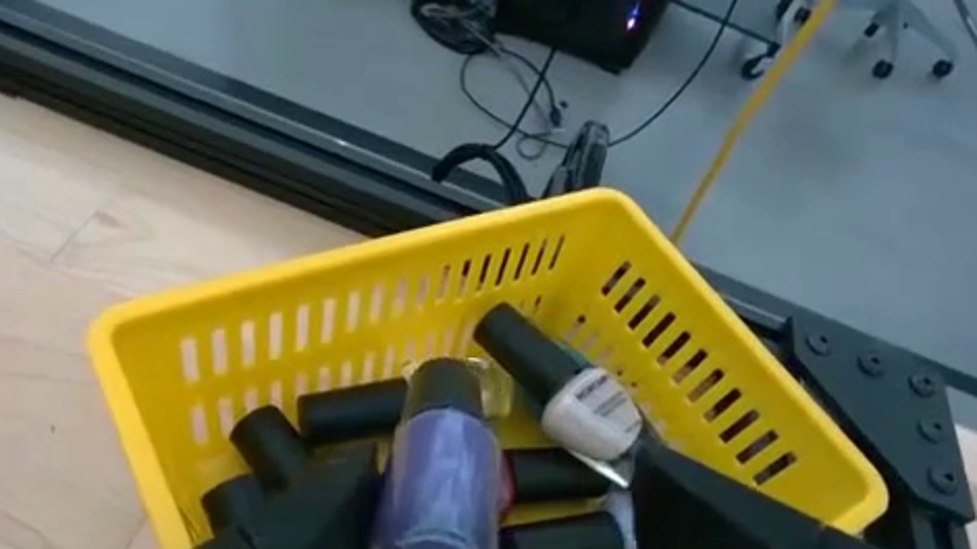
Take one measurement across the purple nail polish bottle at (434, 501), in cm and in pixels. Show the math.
Physical size: about 1.7 cm
Opposite edges: (380, 501), (497, 503)
Size in the image = sqrt((497 - 380)^2 + (503 - 501)^2) = 117 px
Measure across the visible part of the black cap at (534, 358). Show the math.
Physical size: about 3.1 cm
Opposite edges: (488, 311), (561, 385)
Size in the image = sqrt((561 - 488)^2 + (385 - 311)^2) = 104 px
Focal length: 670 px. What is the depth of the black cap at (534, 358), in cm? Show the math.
Depth = focal length * physical size / size in the image = 670 * 3.1 / 104 = 20.0 cm
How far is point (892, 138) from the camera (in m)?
2.362
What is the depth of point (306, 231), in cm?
24.2
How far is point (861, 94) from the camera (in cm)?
250.8
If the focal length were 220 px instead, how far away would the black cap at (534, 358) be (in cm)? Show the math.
Depth = focal length * physical size / size in the image = 220 * 3.1 / 104 = 6.6 cm
